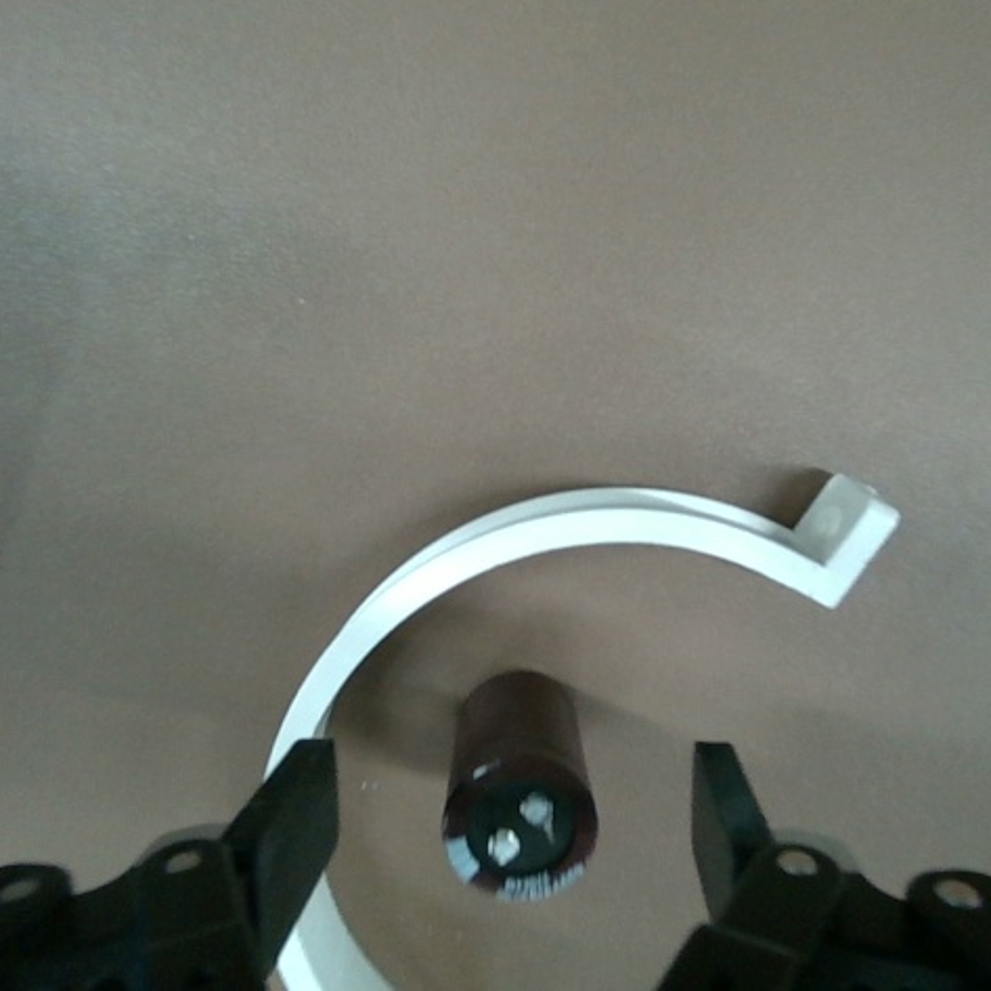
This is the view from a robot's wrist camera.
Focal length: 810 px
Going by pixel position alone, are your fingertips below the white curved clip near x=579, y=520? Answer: Yes
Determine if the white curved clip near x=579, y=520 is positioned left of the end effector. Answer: No
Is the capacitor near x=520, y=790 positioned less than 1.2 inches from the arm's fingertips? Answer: Yes
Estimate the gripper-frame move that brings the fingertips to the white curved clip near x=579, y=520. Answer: Right: 0.5 inches, up: 2.2 inches, forward: 0.3 inches
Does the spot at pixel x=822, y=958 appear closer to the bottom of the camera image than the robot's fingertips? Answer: Yes
